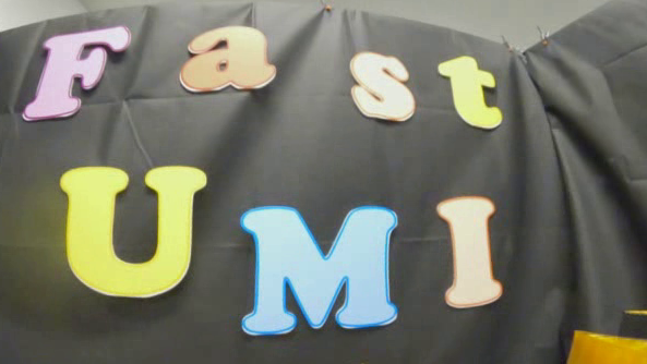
closer to camera: point (x=228, y=243) or point (x=507, y=24)?
Point (x=228, y=243)
Give me the depth of point (x=528, y=227). Answer in metres.
Roughly 0.921 m
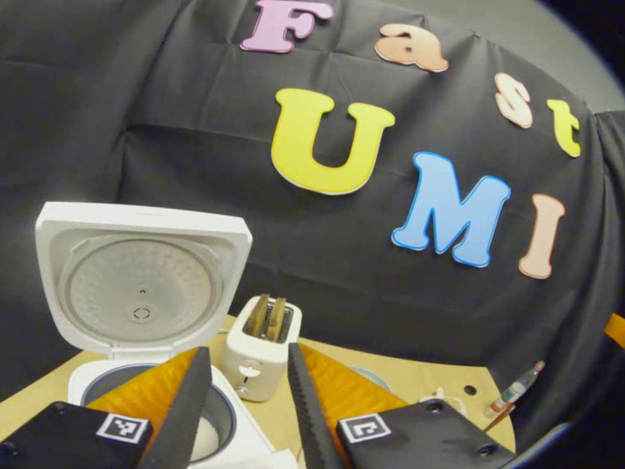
Give me the depth of point (x=230, y=54). Answer in metres.
Roughly 0.727 m
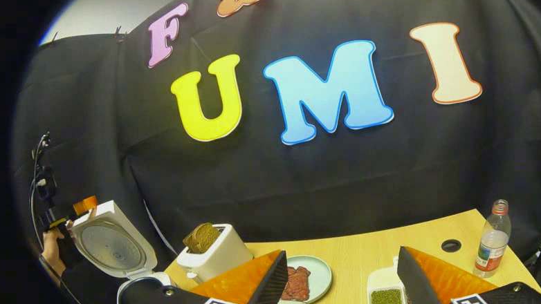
Give me the depth of point (x=420, y=4). Answer in metres.
Roughly 0.432 m
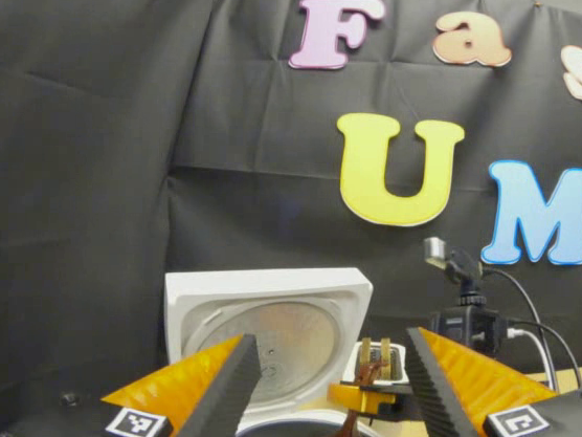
Give me the depth of point (x=321, y=389). Answer in metres.
Roughly 0.451 m
